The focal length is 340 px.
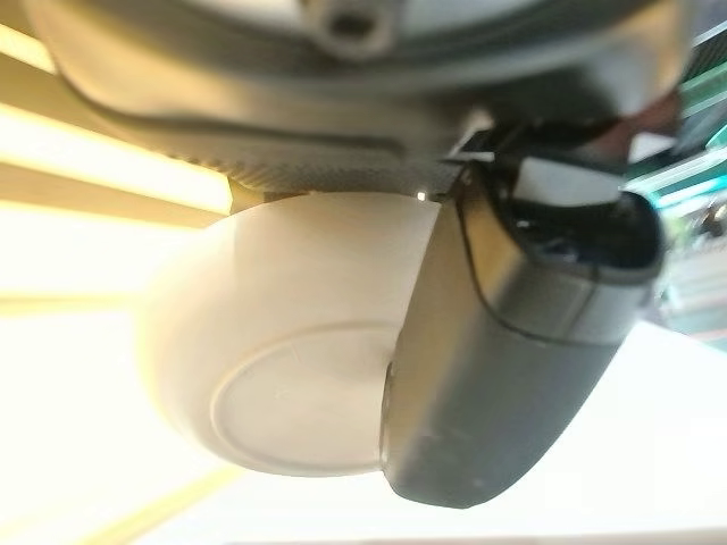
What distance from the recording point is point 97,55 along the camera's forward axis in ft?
0.161

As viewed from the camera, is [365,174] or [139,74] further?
[365,174]

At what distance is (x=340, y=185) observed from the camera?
0.084 m

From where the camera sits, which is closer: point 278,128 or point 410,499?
point 278,128

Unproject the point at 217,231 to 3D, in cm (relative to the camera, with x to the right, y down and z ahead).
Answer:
(-5.2, -1.8, 11.0)

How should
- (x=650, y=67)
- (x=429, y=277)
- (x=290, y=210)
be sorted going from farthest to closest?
1. (x=290, y=210)
2. (x=429, y=277)
3. (x=650, y=67)

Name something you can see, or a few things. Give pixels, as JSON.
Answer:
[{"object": "white bowl", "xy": [284, 365]}]

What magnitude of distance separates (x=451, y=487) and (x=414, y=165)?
0.078 metres

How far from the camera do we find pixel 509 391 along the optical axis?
64 millimetres

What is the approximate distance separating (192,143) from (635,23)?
2.76 inches

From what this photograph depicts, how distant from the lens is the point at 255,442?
0.463 ft

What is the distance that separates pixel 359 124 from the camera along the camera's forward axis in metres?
0.060

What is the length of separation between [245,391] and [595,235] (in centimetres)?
11.6

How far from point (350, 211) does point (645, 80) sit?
66 millimetres

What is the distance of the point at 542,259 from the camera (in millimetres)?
49

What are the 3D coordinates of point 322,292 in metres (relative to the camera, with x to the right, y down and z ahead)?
(-0.017, 0.002, 0.098)

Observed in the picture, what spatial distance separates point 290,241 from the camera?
98 millimetres

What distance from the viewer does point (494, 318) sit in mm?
55
